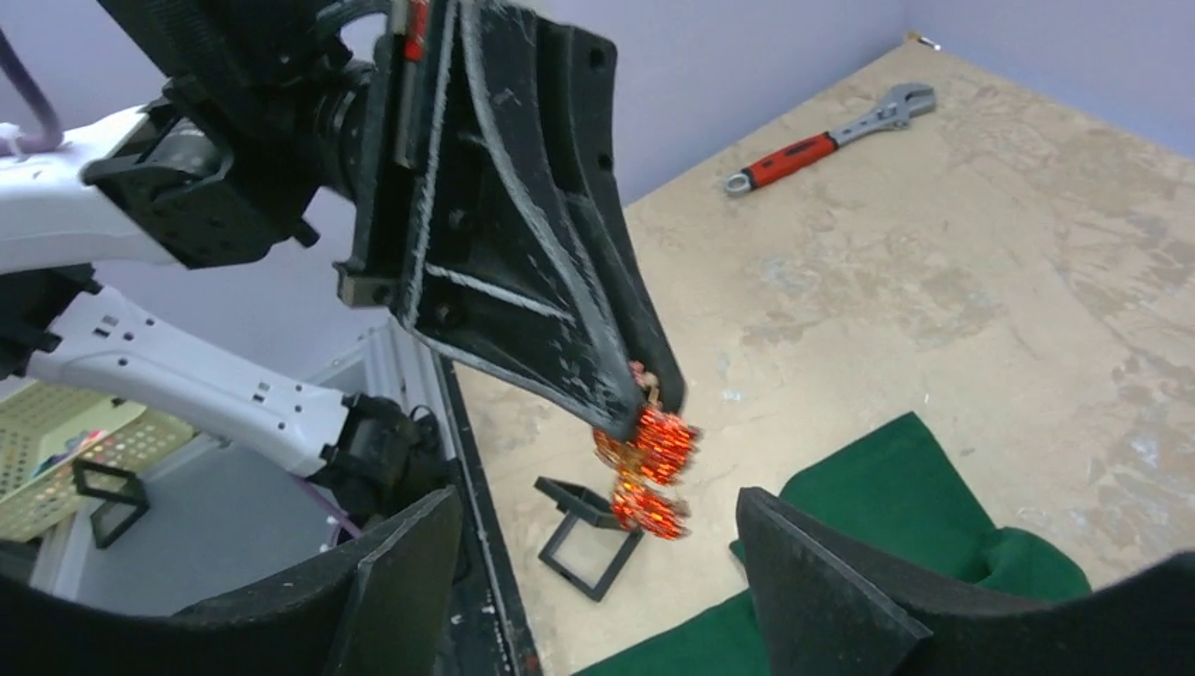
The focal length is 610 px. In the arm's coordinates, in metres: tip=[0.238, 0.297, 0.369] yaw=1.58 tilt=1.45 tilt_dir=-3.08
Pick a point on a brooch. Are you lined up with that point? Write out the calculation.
Brooch: at (648, 465)
Spot straight below the gripper: (624, 526)
Offset right in the picture ≈ 0.011 m
Offset up in the picture ≈ 0.010 m
Picture right, in the arm's axes = (cos(yaw), sin(yaw)) = (cos(1.58), sin(1.58)) = (-0.009, 1.000)
Picture up, in the arm's axes = (-sin(yaw), cos(yaw)) = (-1.000, -0.009)
Move = offset right × picture right + offset up × picture up = 0.011 × (-0.009, 1.000) + 0.010 × (-1.000, -0.009) = (-0.010, 0.011) m
Target = tip + move = (0.238, 0.297) + (-0.010, 0.011) = (0.228, 0.308) m
Distance to move = √((-0.010)² + 0.011²) = 0.015 m
Lined up (within 0.02 m)? 0.015 < 0.02, so yes
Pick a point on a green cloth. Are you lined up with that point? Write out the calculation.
Green cloth: at (902, 507)
Spot straight below the gripper: (624, 526)
Offset right in the picture ≈ 0.105 m
Offset up in the picture ≈ 0.130 m
Picture right, in the arm's axes = (cos(yaw), sin(yaw)) = (cos(1.58), sin(1.58)) = (-0.009, 1.000)
Picture up, in the arm's axes = (-sin(yaw), cos(yaw)) = (-1.000, -0.009)
Move = offset right × picture right + offset up × picture up = 0.105 × (-0.009, 1.000) + 0.130 × (-1.000, -0.009) = (-0.131, 0.104) m
Target = tip + move = (0.238, 0.297) + (-0.131, 0.104) = (0.107, 0.401) m
Distance to move = √((-0.131)² + 0.104²) = 0.167 m
Lined up (within 0.02 m)? 0.167 ≥ 0.02, so no
